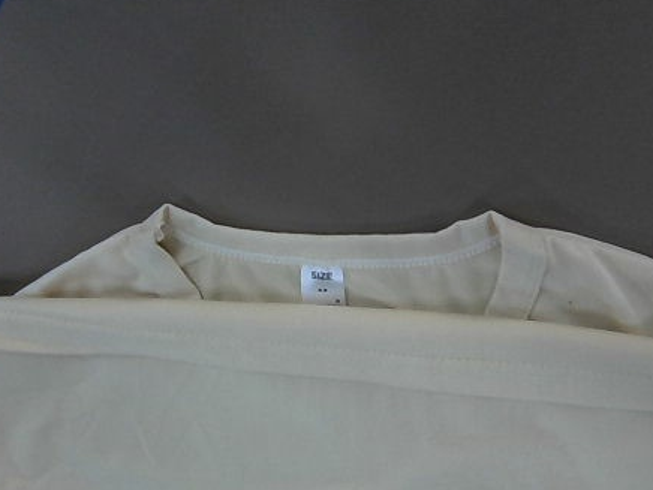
<question>Tell me how far it is between pixel column 27, row 207 and pixel column 345, row 390. Give it in centimeters. Just the number.</question>
<answer>17.8</answer>
<question>Along the viewing direction, how far away is pixel column 169, row 210 in centimeters? Just the number.</question>
<answer>32.6</answer>
<question>If I'm looking through this camera, how far away is pixel column 27, row 207 in centimeters? Just the number.</question>
<answer>34.6</answer>
<question>Which is nearer to us in this shot, pixel column 345, row 390 or pixel column 623, row 288?</question>
<answer>pixel column 623, row 288</answer>
<question>If you stretched a string from pixel column 162, row 415 straight to pixel column 235, row 245, how long would it be in centimeters? Just the number.</question>
<answer>10.8</answer>
<question>What depth does the camera see pixel column 162, row 415 at in centimeters? Just the number.</question>
<answer>36.6</answer>
<question>How far is pixel column 301, row 247 from where the picture was taken in centimeters? Just the number.</question>
<answer>31.5</answer>
<question>What's the depth of pixel column 235, row 245 in this frame in centimeters? Just the number.</question>
<answer>32.4</answer>
